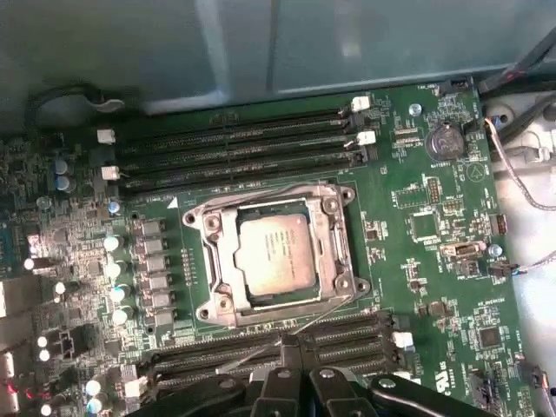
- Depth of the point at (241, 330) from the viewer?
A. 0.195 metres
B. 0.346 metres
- A
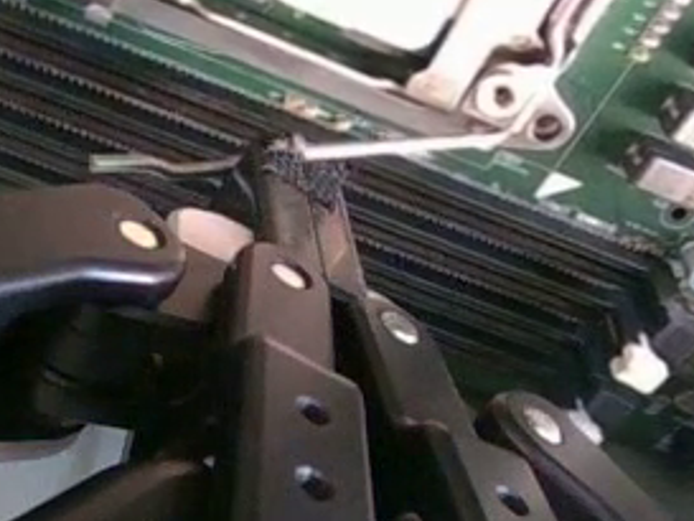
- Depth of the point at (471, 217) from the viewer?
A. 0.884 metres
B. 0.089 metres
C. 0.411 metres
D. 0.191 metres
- D
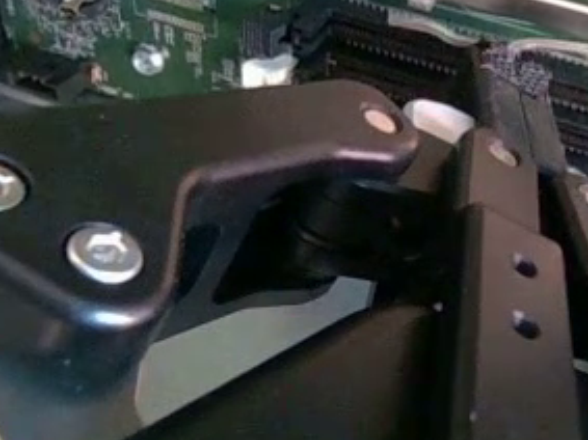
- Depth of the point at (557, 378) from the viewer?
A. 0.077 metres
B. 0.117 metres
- A
